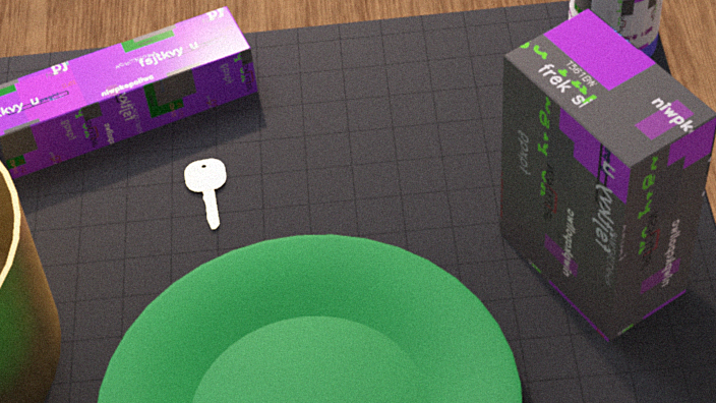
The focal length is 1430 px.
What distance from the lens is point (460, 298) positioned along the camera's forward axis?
0.86 m

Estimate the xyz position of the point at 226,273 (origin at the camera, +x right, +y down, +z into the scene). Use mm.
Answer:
(-82, 44, 888)

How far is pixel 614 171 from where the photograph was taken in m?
0.75

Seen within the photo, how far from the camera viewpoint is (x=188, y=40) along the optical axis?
984mm

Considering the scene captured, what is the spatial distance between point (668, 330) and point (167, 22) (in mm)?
1336

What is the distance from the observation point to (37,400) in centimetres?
84.6

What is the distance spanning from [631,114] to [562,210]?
8.6cm

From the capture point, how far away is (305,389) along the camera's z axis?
84.4 centimetres

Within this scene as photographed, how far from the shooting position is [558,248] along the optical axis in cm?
85.1

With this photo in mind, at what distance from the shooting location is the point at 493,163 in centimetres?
95.2

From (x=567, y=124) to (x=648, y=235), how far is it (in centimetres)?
8.2

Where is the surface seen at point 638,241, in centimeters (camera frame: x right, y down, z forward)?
(15.4, 2.2, 79.3)

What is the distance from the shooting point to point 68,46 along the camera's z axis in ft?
6.73

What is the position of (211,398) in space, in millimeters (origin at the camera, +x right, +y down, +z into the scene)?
(-87, 116, 844)

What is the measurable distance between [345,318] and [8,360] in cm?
20.3

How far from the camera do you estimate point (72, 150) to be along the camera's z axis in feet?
3.19
